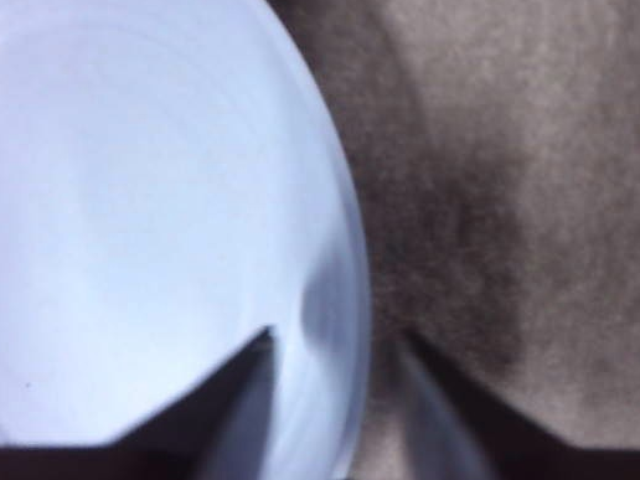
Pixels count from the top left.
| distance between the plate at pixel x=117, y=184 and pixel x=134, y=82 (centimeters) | 2.9 |
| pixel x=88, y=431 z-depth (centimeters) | 16.7 |
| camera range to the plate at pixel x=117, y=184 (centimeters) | 16.0 |
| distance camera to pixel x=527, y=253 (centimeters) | 12.0 |
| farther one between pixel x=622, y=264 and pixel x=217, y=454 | pixel x=622, y=264 |
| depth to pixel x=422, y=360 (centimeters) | 10.9 |
